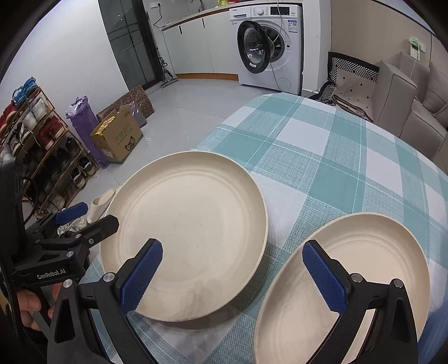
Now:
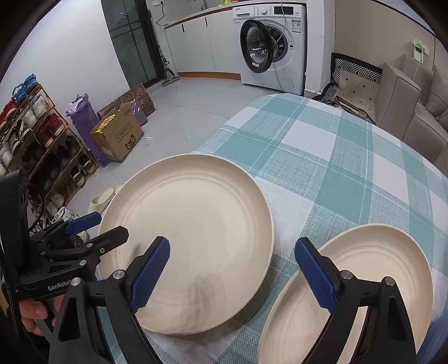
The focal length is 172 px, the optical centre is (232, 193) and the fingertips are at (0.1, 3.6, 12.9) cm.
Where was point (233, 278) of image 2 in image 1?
[229, 267]
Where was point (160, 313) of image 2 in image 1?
[159, 302]
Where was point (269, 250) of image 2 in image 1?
[263, 240]
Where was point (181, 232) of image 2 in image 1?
[179, 226]
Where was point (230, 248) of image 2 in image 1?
[226, 238]
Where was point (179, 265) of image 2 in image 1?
[176, 257]
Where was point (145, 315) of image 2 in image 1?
[144, 305]
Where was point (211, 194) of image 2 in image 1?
[208, 189]
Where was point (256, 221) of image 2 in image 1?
[251, 212]
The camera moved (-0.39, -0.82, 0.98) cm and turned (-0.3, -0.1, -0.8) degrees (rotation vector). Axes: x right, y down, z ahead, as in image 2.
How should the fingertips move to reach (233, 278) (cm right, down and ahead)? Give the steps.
In image 1: (229, 267)
Lens distortion: too large to triangulate
Depth by eye: about 13.7 cm
Right of the camera: about 0.1 cm
Down from the camera: about 7.5 cm
From the fingertips = (right, down, depth) - fingertips = (0.1, 7.5, 13.7) - (0.1, 3.6, 12.9) = (0.0, 3.9, 0.8) cm
Between the fingers? no
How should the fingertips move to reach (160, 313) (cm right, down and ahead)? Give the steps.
In image 1: (159, 302)
Lens distortion: too large to triangulate
Depth by eye: about 12.2 cm
Right of the camera: about -6.8 cm
Down from the camera: about 11.3 cm
From the fingertips = (right, down, depth) - fingertips = (-6.8, 11.3, 12.2) - (0.1, 3.6, 12.9) = (-6.9, 7.7, -0.7) cm
Between the fingers? no
